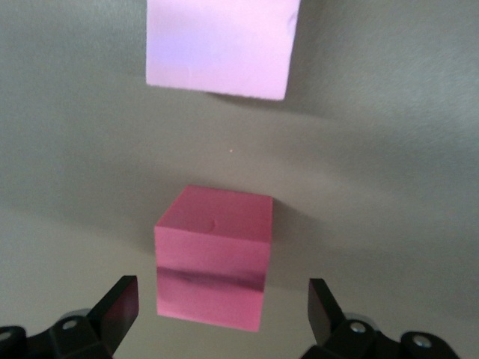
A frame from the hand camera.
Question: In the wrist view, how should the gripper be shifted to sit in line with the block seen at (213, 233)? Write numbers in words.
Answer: zero centimetres to the left; four centimetres up

